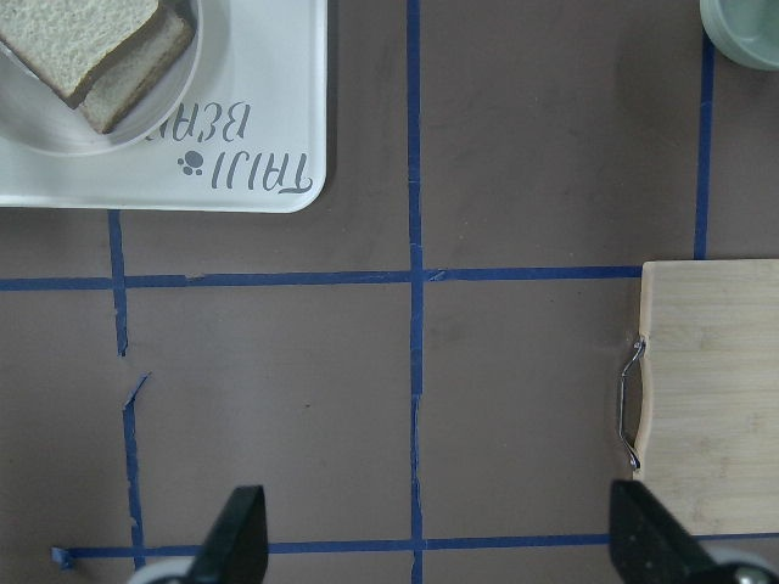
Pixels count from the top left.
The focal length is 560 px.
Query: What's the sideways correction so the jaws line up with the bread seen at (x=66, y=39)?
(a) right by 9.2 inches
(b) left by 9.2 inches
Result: (b) left by 9.2 inches
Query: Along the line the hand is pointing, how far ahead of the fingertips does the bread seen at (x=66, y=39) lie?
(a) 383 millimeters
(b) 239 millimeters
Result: (b) 239 millimeters
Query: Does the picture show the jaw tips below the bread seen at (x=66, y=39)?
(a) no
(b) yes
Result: (b) yes
